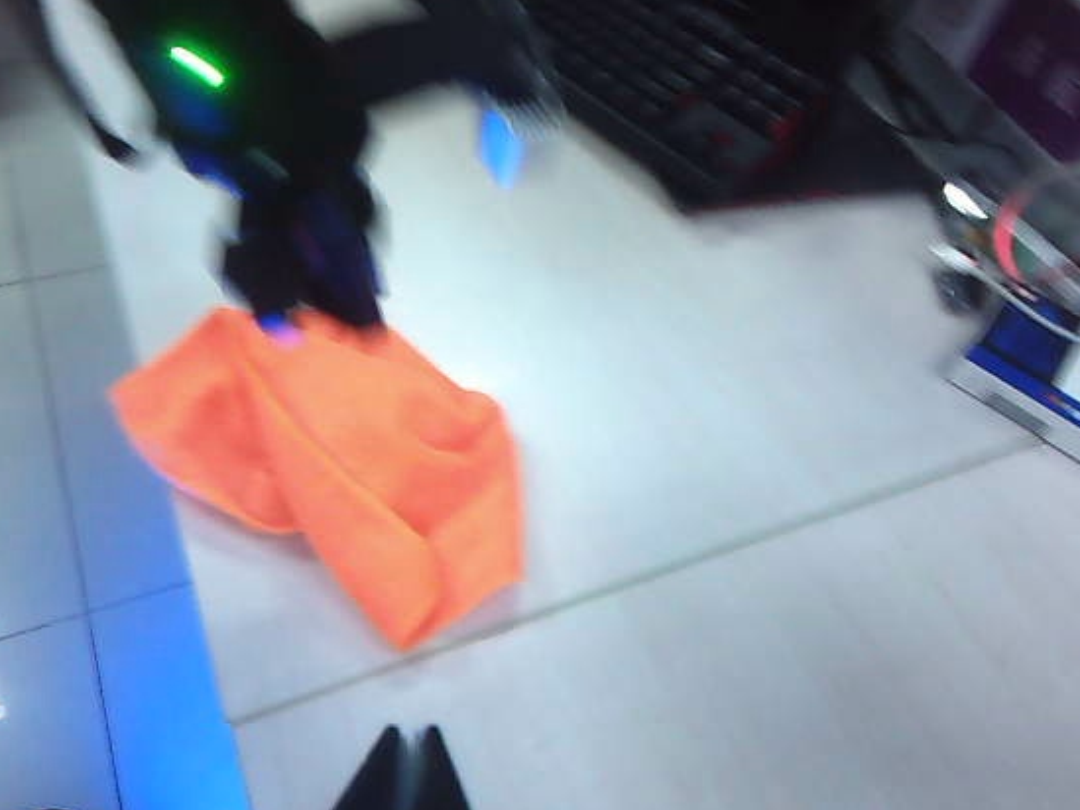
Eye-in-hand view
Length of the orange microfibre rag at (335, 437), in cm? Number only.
22

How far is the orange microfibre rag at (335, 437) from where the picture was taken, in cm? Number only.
44

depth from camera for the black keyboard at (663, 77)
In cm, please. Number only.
65

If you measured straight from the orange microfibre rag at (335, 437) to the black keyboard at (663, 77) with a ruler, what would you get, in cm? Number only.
39

